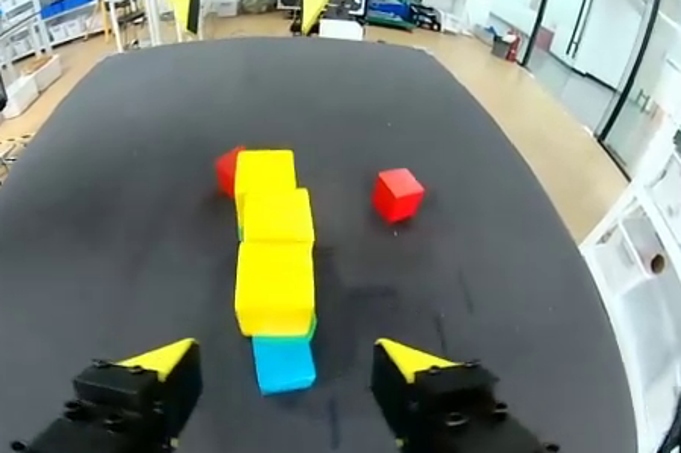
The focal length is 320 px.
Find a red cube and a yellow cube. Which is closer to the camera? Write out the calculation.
Red cube: pixel (398, 194), depth ≈ 24.2 cm
Yellow cube: pixel (276, 274), depth ≈ 12.9 cm
Compare the depths: 12.9 < 24.2
Closer to the camera: yellow cube
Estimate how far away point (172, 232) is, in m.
0.24
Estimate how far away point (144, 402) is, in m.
0.06
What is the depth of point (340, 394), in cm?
17.5
